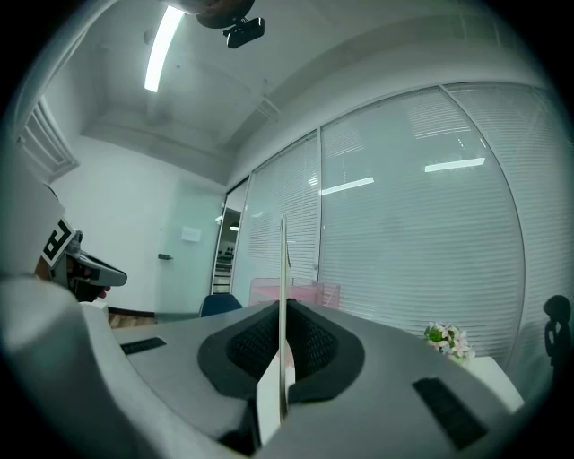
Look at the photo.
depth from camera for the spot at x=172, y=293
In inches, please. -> 65.1 in, roughly.
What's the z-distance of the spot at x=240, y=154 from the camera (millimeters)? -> Depth: 2619 mm.
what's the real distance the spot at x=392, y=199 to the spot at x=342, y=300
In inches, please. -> I'd say 23.4 in.
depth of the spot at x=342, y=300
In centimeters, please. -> 63.7 cm or so.
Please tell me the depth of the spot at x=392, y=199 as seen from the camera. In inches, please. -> Depth: 23.4 in.
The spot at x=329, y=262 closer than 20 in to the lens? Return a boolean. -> false
